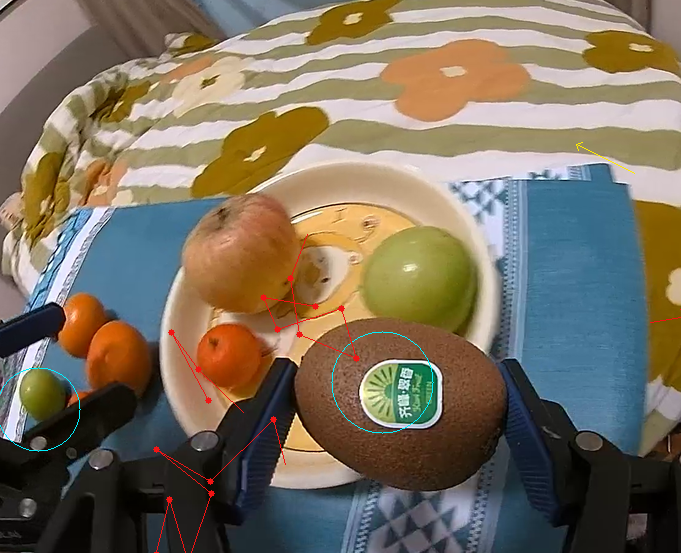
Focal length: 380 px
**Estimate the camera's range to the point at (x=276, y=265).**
0.200m

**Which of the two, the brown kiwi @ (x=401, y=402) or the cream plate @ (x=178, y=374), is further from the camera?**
The cream plate

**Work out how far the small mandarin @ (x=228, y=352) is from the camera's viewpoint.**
0.196m

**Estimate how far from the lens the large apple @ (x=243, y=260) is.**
0.190m

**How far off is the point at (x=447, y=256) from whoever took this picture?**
0.158m

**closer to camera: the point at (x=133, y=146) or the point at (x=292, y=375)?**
The point at (x=292, y=375)

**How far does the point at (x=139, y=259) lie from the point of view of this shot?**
0.337m

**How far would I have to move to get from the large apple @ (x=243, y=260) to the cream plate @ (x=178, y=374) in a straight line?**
0.084m

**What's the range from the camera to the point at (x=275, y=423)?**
0.093m

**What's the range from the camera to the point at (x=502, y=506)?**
0.138m

